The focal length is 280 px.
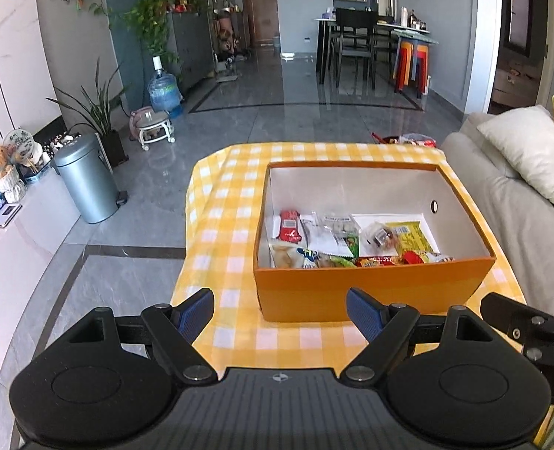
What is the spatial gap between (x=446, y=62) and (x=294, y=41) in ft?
9.33

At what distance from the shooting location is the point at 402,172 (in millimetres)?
429

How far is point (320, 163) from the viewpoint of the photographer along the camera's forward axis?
43.2cm

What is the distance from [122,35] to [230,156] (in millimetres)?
2105

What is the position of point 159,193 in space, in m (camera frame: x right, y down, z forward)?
(-0.612, -0.166, 1.342)

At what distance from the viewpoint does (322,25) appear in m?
2.55

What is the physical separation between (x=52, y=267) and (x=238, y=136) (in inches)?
54.29

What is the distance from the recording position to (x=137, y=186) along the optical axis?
1410mm

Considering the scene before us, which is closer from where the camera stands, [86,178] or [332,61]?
[86,178]

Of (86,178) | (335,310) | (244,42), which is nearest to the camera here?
(335,310)

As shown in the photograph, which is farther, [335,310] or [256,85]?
[256,85]

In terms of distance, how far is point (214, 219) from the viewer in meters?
0.52

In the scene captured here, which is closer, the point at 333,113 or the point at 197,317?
the point at 197,317

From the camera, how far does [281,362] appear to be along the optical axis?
0.31m

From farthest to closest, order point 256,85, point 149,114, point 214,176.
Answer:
point 256,85
point 149,114
point 214,176

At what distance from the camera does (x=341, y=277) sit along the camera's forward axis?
0.917 feet

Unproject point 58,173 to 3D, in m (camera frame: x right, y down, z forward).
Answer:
(-1.092, -0.262, 1.047)

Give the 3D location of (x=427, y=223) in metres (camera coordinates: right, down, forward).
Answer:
(0.284, -0.004, 0.469)

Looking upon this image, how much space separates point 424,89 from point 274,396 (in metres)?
3.10

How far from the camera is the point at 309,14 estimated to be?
3.59m

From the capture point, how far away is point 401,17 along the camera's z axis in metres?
2.25

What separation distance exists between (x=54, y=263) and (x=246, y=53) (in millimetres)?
4919

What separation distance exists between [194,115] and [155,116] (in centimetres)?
51.8
